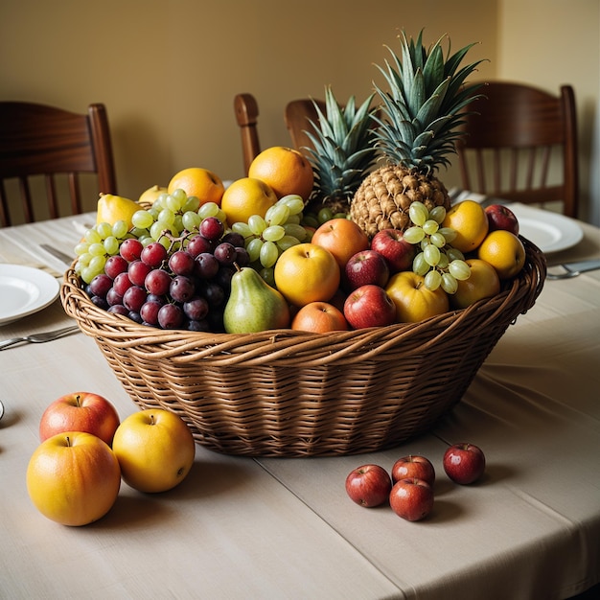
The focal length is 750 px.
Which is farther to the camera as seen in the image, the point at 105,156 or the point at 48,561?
the point at 105,156

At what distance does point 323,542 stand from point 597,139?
251 cm

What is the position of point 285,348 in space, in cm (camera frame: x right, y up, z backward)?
(-2, -5, -76)

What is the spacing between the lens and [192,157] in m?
2.72

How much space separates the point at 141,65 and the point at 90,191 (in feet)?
1.49

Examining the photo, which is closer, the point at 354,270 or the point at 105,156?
the point at 354,270

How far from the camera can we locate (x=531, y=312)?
1.31 metres

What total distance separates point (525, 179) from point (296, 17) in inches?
48.8

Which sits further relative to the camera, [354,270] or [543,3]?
[543,3]

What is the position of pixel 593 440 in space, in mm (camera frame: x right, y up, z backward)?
(358, -171, -920)

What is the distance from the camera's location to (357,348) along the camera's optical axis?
768 mm

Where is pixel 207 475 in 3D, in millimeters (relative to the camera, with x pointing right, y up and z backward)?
(-106, -202, -865)

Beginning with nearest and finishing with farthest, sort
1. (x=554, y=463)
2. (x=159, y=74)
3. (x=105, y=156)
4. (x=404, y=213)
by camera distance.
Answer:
(x=554, y=463), (x=404, y=213), (x=105, y=156), (x=159, y=74)

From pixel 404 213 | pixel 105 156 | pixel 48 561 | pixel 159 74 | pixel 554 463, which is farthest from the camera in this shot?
pixel 159 74

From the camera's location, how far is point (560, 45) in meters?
2.90

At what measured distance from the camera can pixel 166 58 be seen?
255 cm

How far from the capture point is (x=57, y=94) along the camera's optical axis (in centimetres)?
240

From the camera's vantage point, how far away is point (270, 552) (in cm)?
73

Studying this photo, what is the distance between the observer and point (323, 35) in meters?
2.79

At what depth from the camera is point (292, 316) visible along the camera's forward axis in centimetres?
91

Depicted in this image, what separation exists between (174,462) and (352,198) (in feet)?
1.88

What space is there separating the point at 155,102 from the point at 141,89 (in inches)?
2.6

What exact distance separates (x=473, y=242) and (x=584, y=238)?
76 centimetres
